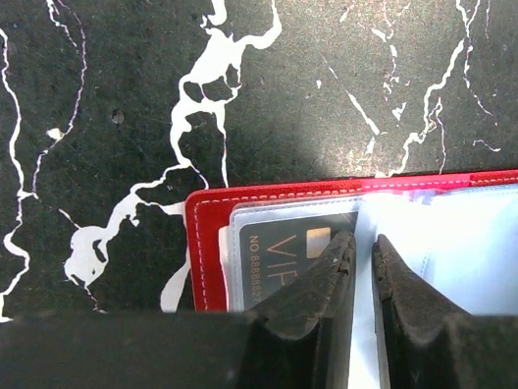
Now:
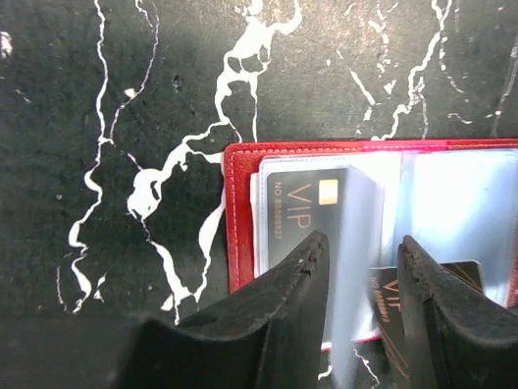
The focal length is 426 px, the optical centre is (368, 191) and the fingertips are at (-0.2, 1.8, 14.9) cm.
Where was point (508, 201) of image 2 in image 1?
out of view
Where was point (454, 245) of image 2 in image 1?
[475, 297]
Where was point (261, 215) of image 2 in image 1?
[234, 276]
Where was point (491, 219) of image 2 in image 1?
out of view
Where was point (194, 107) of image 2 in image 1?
[143, 148]
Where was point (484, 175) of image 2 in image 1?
[515, 217]
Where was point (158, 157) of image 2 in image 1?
[100, 212]
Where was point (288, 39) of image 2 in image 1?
[265, 56]
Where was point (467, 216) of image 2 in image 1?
[494, 265]
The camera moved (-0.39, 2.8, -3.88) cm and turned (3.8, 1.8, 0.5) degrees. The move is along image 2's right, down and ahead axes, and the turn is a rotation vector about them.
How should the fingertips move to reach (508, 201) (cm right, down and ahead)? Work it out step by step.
In image 1: out of view, so can't triangulate
Estimated depth ≈ 21.5 cm
Right of the camera = (x - centre x) · depth / focal length = (508 - 368) · 21.5 / 426 = 7.1 cm
Down from the camera = (y - centre y) · depth / focal length = (201 - 191) · 21.5 / 426 = 0.5 cm
Offset = (right, down, depth) - fingertips = (7.1, 0.5, 21.5) - (-0.2, 1.8, 14.9) = (7.3, -1.3, 6.6) cm
Between the fingers? no
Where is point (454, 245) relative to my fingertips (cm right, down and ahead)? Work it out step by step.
In image 1: (475, 297)
Lens distortion: small
Without the rotation = (475, 297) rotated by (-3.8, -1.8, -0.5) degrees = (464, 326)
Parallax in y = 326 - 245 = 81 px
Pixels from centre = 326 - 191 = 135 px
Depth = (focal length · move down - pixels from centre · move ahead) / parallax = (426 · 2.8 - 135 · (-3.88)) / 81 = (1192.8 - (-523.8)) / 81 = 1716.6 / 81 = 21.2 cm
Right of the camera = (x - centre x) · depth / focal length = (454 - 368) · 21.2 / 426 = 4.3 cm
Down from the camera = (y - centre y) · depth / focal length = (245 - 191) · 21.2 / 426 = 2.7 cm
Offset = (right, down, depth) - fingertips = (4.3, 2.7, 21.2) - (-0.2, 1.8, 14.9) = (4.5, 0.9, 6.3) cm
Between the fingers? no
